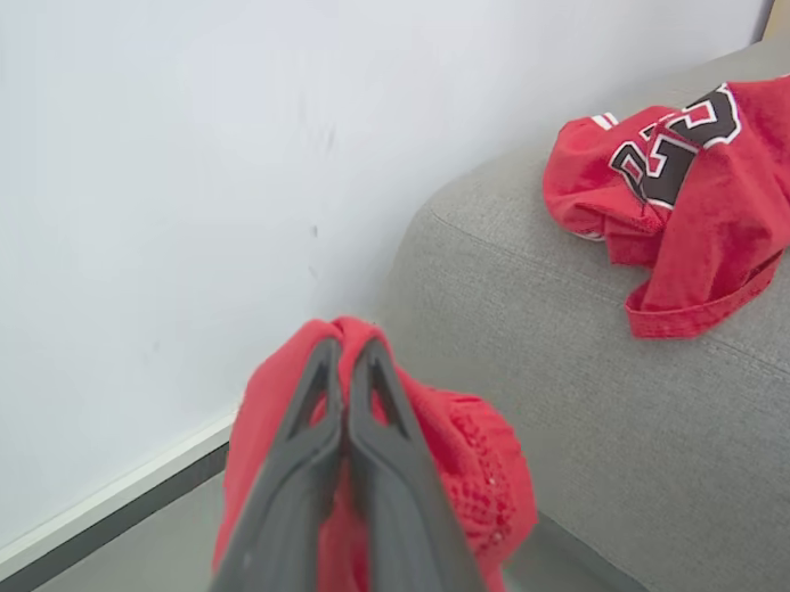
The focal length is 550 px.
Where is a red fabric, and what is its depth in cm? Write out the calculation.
Position in the image: (787, 173)
Opposite edges: (707, 95), (756, 295)
Apparent size = √((756 - 707)² + (295 - 95)²) = 206 px
Real size ≈ 13.1 cm
Distance from the camera = focal length · real size / apparent size = 550 · 13.1 / 206 = 35.0 cm
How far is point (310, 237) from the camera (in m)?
0.60
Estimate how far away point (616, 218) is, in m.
0.35
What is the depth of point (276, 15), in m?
0.46
